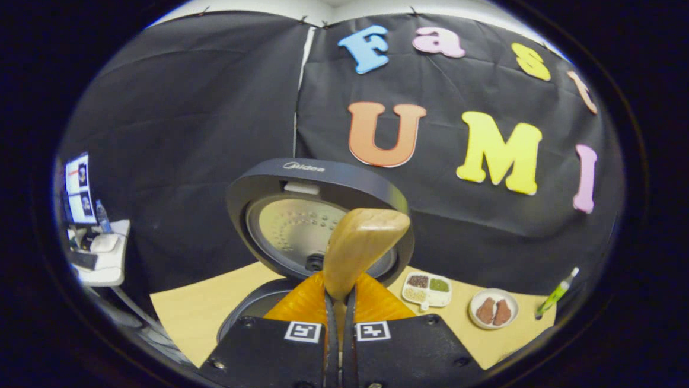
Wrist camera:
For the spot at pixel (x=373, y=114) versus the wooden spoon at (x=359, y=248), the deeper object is the spot at pixel (x=373, y=114).
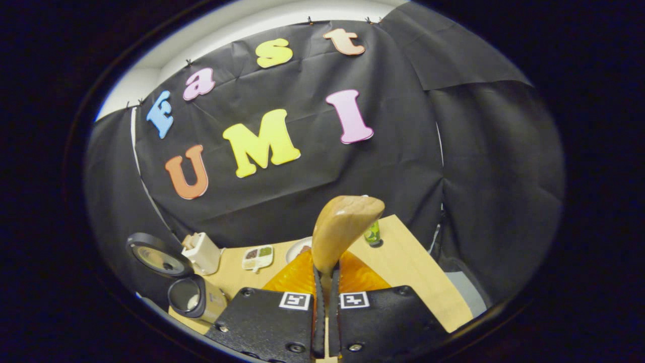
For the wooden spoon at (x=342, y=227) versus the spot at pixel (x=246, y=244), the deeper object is the spot at pixel (x=246, y=244).
